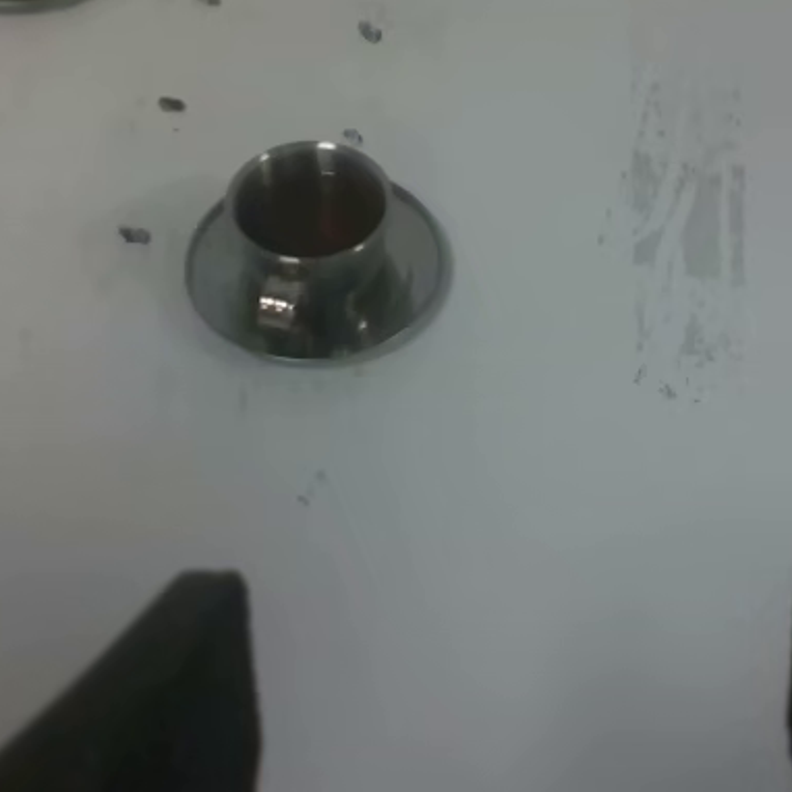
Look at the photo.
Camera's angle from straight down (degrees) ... 35°
